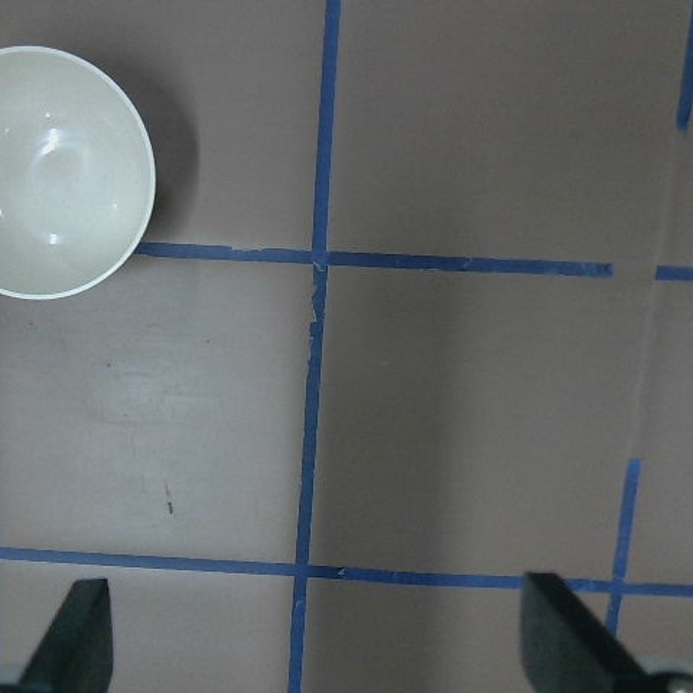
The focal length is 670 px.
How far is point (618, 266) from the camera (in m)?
0.471
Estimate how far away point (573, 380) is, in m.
0.485
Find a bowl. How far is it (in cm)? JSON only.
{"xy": [32, 166], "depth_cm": 47.1}
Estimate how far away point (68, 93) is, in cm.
43.7
